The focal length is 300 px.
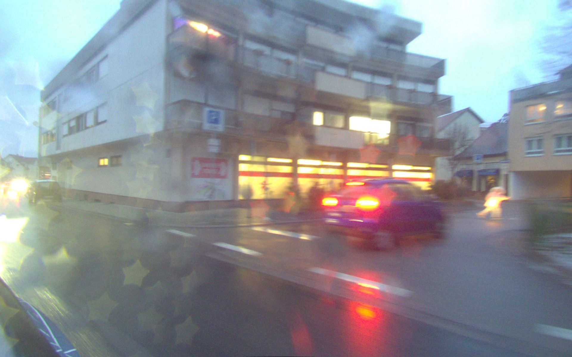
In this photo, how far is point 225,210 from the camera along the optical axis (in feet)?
50.4

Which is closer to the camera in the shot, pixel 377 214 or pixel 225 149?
pixel 377 214

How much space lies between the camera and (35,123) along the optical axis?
3759cm

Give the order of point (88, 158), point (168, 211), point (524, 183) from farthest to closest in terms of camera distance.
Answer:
point (524, 183) > point (88, 158) > point (168, 211)

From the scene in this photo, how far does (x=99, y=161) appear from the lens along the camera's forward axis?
22.1m

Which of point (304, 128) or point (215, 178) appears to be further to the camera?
point (304, 128)

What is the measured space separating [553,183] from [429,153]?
1682cm

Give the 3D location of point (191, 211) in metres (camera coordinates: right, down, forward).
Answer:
(-4.32, 1.58, 14.18)

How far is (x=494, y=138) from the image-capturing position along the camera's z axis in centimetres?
2772

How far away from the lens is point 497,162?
27.9 metres

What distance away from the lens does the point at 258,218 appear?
12389 mm

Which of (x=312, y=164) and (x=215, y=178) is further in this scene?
(x=312, y=164)

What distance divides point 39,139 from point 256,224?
133 ft

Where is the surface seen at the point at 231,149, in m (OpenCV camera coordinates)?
(-2.52, -1.36, 14.99)

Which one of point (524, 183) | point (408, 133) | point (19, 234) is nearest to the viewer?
point (19, 234)

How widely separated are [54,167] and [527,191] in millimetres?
48346

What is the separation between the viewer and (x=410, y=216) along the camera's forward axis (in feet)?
21.1

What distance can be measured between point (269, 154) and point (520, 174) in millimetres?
24037

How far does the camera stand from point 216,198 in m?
15.2

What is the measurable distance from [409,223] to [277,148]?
38.3 ft

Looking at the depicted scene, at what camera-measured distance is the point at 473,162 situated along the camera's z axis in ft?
93.9

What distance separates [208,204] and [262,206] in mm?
3239

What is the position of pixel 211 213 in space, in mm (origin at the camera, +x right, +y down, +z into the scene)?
(-3412, 1695, 14518)
